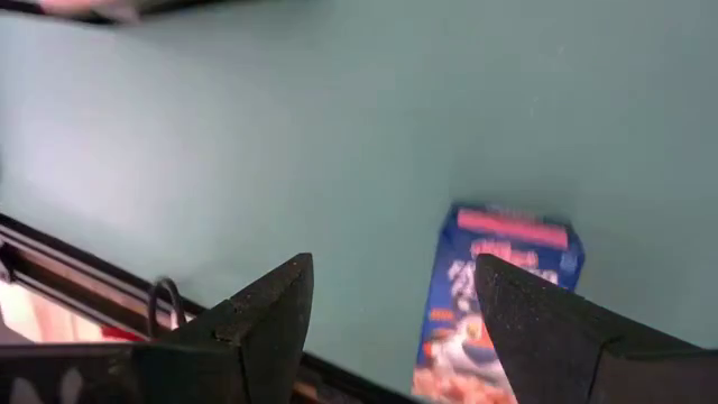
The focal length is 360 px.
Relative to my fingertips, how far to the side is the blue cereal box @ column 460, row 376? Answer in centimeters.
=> right 4.8 centimeters
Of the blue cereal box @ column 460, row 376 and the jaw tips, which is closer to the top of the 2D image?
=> the jaw tips
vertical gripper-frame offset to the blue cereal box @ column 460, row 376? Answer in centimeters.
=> down 11.4 centimeters
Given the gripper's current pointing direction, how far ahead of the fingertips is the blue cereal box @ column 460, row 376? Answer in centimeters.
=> 7.2 centimeters
